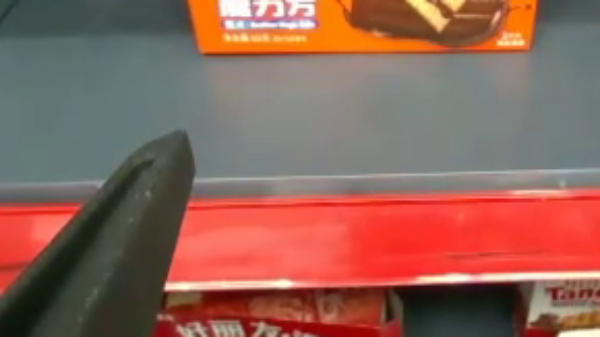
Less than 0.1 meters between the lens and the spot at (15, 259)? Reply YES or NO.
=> NO
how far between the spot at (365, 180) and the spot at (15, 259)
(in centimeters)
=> about 15.5 centimeters
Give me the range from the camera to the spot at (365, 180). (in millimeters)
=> about 301 millimeters
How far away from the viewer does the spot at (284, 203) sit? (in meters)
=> about 0.298 meters
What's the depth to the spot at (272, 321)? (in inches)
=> about 24.8 inches
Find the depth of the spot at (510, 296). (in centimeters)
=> about 73.5 centimeters
